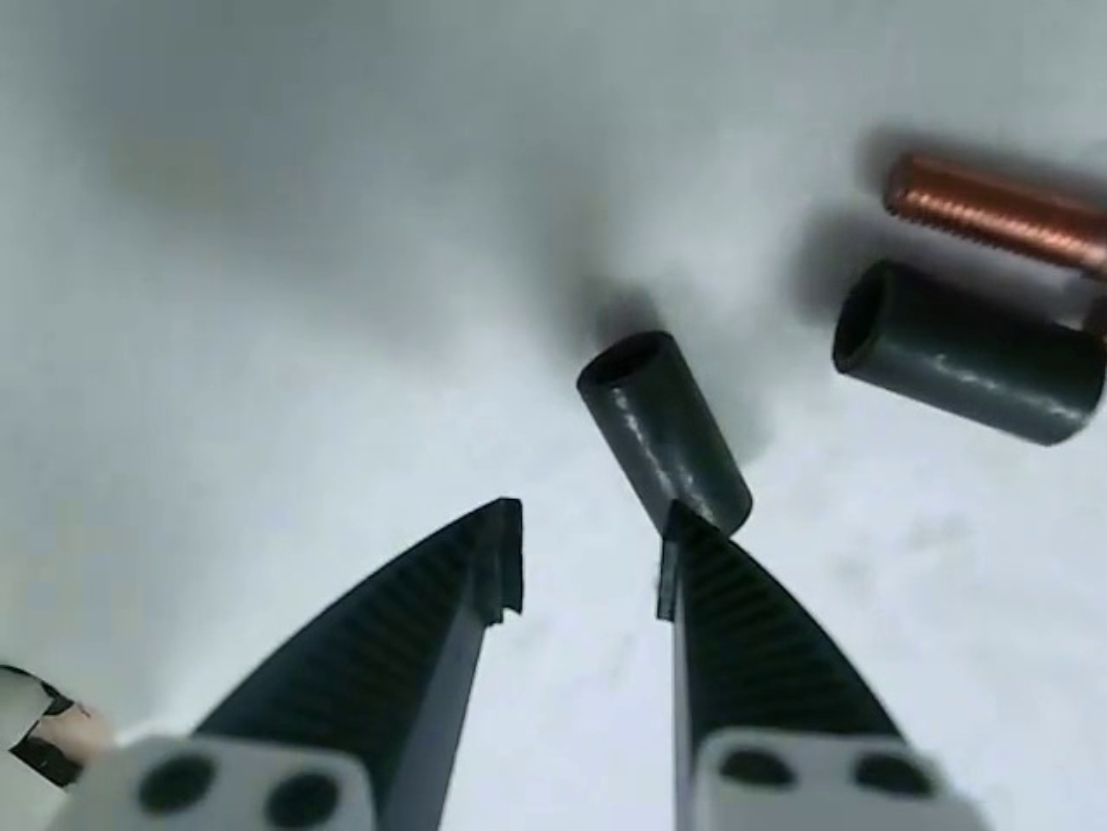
Input: What's the 3D distance the black sleeve at (666,435) to the white table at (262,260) (inches)?
Output: Roughly 3.0 inches
Input: Please work out how wide the black sleeve is. Give it in inches.
Output: Roughly 0.7 inches
Input: Looking at this photo, what's the depth of the white table (inches)?
Output: Roughly 5.4 inches
Input: What depth would a depth sensor at the camera report for the black sleeve (inches)?
Output: Roughly 4.9 inches
